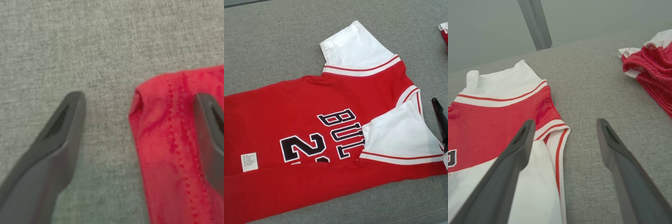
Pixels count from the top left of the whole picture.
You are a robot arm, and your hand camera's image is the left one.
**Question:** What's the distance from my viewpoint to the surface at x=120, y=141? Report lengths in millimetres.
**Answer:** 101 mm

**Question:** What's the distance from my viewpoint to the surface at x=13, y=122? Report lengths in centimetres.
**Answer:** 10.8 cm

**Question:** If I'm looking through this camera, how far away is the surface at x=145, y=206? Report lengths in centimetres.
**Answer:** 9.6 cm

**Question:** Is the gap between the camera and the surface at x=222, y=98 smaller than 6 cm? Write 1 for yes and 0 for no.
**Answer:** 0

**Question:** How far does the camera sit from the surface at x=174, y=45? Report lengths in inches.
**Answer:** 4.2 in

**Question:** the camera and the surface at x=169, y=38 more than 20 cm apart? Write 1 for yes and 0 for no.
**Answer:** 0

